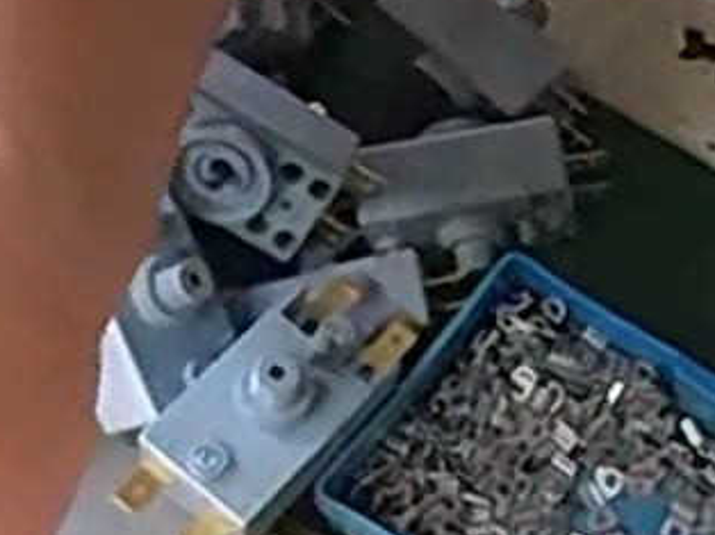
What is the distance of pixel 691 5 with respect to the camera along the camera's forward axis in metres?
0.36

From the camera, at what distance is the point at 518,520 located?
0.31 metres

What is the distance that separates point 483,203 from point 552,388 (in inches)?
1.71

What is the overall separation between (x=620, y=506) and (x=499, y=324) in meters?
0.05

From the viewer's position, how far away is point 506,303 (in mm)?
325

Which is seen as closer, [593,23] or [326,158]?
[326,158]

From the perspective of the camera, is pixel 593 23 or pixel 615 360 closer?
pixel 615 360

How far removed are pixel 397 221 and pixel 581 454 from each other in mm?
66

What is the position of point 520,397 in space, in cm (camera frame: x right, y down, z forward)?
(3.5, 2.8, 32.1)

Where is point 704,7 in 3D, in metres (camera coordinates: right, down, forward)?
(0.085, -0.064, 0.360)

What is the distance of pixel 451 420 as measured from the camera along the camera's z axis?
0.32 meters

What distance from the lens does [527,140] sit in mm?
331

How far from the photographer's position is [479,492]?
0.32 metres

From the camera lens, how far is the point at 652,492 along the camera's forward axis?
1.027ft

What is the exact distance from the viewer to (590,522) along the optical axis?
1.028 ft

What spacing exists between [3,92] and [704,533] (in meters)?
0.20

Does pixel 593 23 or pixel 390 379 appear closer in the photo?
pixel 390 379

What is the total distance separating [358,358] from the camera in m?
0.31

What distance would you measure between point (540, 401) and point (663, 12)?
0.11 meters

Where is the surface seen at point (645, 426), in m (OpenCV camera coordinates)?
(0.062, 0.034, 0.315)
